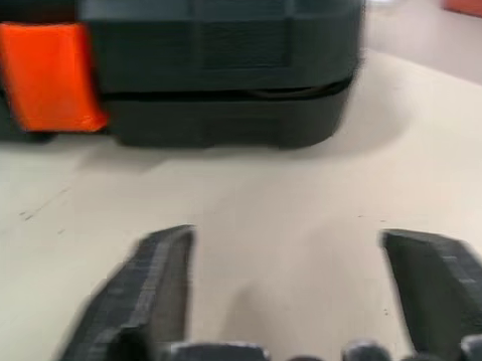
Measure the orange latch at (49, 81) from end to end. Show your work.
True size ≈ 3.9 cm
Edges: (37, 25), (61, 130)
Apparent size = √((61 − 37)² + (130 − 25)²) = 108 px
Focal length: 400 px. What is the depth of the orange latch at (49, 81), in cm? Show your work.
Depth = focal length × true size ÷ apparent size = 400 × 3.9 ÷ 108 = 14.4 cm
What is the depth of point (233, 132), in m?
0.167
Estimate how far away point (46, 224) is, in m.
0.142
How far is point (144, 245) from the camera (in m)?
0.082
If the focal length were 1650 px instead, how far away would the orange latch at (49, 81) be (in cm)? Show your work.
Depth = focal length × true size ÷ apparent size = 1650 × 3.9 ÷ 108 = 59.6 cm
